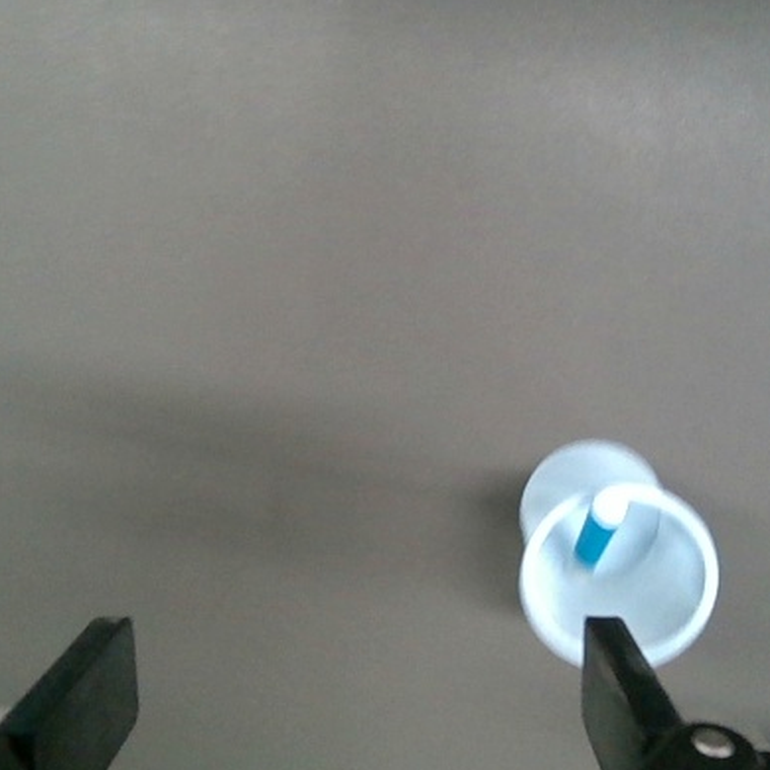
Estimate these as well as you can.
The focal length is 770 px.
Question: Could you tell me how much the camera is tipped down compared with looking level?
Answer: 77 degrees

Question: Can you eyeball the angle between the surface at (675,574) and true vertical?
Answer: 8 degrees

